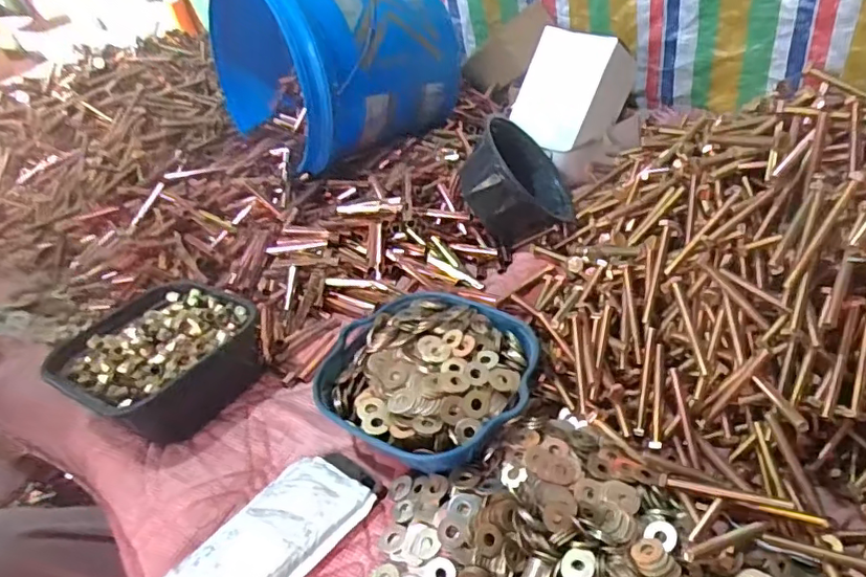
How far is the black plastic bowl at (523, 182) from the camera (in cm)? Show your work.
Opposite edges: (495, 116), (569, 223)
Actual size ≈ 17.2 cm
Apparent size = √((569 − 495)² + (223 − 116)²) = 130 px
Focal length ≈ 600 px
Depth = focal length × actual size ÷ apparent size = 600 × 17.2 ÷ 130 = 79.4 cm
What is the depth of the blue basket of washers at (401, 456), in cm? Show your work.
Opposite edges: (344, 326), (520, 415)
Actual size ≈ 19.2 cm
Apparent size = √((520 − 344)² + (415 − 326)²) = 197 px
Depth = focal length × actual size ÷ apparent size = 600 × 19.2 ÷ 197 = 58.5 cm
